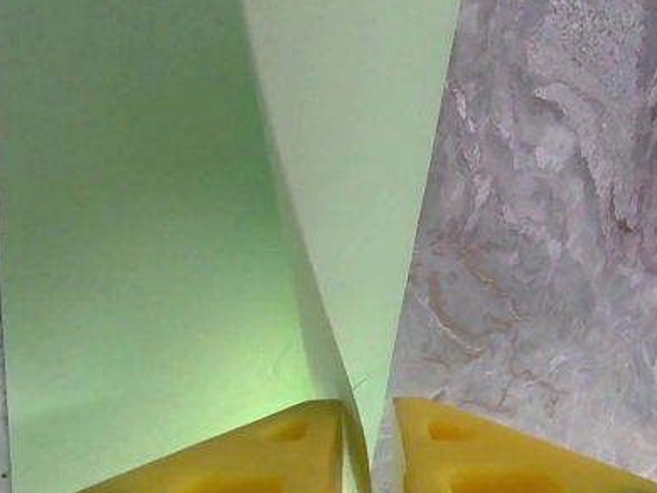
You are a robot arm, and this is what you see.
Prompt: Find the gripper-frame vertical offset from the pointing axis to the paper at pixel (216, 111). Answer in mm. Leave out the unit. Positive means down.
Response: -33

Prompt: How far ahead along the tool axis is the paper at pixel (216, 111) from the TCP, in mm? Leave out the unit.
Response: 41

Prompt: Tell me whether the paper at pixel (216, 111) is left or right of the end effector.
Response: left

